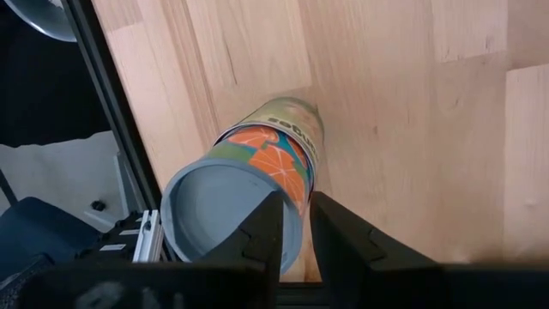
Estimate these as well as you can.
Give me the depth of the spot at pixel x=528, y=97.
I'd estimate 204 mm.

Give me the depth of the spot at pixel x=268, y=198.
I'd estimate 88 mm.

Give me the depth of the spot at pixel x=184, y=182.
I'd estimate 117 mm.

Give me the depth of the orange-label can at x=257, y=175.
I'd estimate 104 mm.

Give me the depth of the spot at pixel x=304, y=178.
I'd estimate 128 mm.

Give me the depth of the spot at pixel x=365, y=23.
I'd estimate 212 mm.

